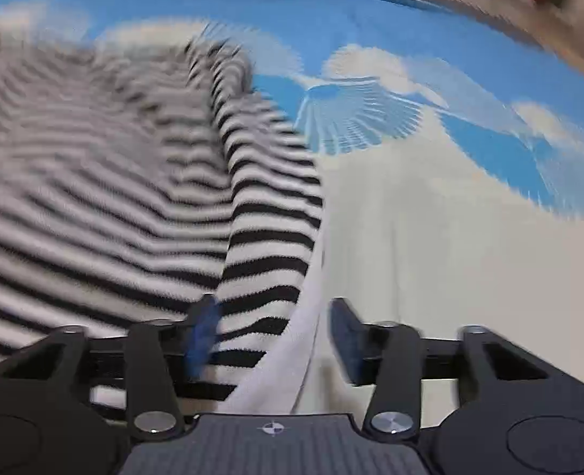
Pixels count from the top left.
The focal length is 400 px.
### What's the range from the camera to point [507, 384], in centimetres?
6.4 cm.

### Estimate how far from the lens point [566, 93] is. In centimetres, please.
69.9 cm.

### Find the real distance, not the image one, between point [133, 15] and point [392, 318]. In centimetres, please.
60.7 cm.

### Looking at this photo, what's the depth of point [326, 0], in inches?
30.0 in.

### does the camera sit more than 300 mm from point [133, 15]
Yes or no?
Yes.

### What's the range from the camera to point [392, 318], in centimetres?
25.1 cm.

